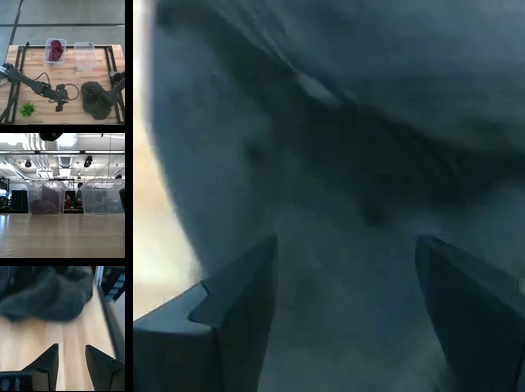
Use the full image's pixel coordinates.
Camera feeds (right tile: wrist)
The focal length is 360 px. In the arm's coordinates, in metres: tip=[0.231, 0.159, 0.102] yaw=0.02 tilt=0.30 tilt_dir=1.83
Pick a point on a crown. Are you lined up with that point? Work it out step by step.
Crown: at (354, 163)
Where the gripper would land: (352, 213)
Error right in the image ≈ 0.001 m
Error up in the image ≈ 0.032 m
Image right, in the arm's axes = (cos(yaw), sin(yaw)) = (cos(0.02), sin(0.02)) = (1.000, 0.020)
Image up, in the arm's axes = (-sin(yaw), cos(yaw)) = (-0.020, 1.000)
Move = error right × image right + error up × image up = 0.001 × (1.000, 0.020) + 0.032 × (-0.020, 1.000) = (0.000, 0.032) m
Goal = tip + move = (0.231, 0.159) + (0.000, 0.032) = (0.231, 0.191) m
Distance to move = √(0.000² + 0.032²) = 0.032 m
Lined up (within 0.02 m)? 0.032 ≥ 0.02, so no
